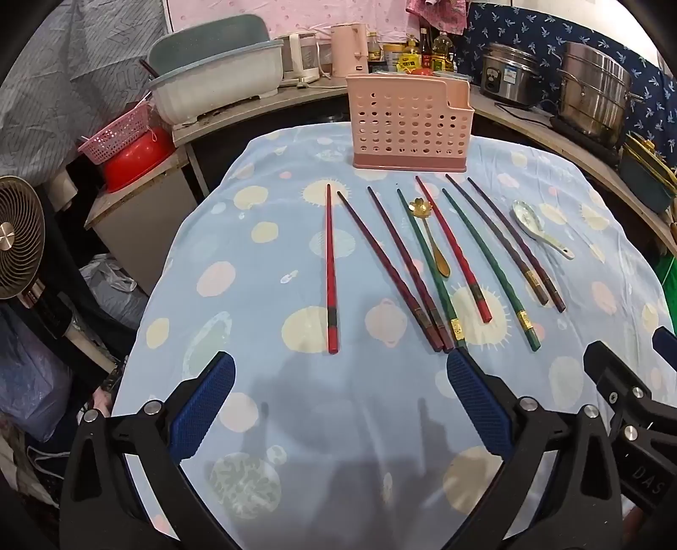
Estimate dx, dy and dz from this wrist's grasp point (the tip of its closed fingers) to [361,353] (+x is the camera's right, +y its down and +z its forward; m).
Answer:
(0.017, 0.026, 0.064)

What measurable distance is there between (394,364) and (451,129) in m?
0.33

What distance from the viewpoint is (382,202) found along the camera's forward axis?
32.0 cm

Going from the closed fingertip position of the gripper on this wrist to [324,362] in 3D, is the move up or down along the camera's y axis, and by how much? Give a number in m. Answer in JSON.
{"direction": "down", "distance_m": 0.032}

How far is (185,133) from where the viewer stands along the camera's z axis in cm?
49.5

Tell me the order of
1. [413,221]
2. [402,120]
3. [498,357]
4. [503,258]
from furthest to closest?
[402,120] → [413,221] → [503,258] → [498,357]

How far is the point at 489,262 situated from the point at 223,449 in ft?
0.97

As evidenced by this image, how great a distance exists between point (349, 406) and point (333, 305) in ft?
0.29

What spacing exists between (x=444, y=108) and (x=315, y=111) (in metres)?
0.57

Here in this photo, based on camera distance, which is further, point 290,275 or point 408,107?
point 408,107

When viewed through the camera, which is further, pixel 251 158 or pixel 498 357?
pixel 251 158

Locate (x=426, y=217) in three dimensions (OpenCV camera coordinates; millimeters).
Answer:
(104, -68, 294)

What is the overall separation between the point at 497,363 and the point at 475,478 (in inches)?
3.69

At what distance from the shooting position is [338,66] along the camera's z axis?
805 mm

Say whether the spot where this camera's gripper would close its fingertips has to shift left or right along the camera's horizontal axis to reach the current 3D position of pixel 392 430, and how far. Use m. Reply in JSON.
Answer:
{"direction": "right", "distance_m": 0.037}

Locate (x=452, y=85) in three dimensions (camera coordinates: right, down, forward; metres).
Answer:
(0.179, -0.300, 0.301)

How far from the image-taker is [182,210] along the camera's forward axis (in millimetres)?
642

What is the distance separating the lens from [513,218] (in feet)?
0.94

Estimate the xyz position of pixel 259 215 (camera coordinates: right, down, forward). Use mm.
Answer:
(-102, -76, 317)

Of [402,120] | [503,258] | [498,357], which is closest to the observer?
[498,357]

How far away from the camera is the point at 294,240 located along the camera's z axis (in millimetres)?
283

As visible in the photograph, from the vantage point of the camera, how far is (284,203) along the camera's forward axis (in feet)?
1.08

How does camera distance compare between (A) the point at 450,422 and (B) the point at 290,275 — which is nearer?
(A) the point at 450,422

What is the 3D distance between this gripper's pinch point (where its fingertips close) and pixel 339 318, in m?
0.09

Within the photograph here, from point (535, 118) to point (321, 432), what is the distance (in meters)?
1.11

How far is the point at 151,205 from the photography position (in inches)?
22.50

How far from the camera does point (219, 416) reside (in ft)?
0.53
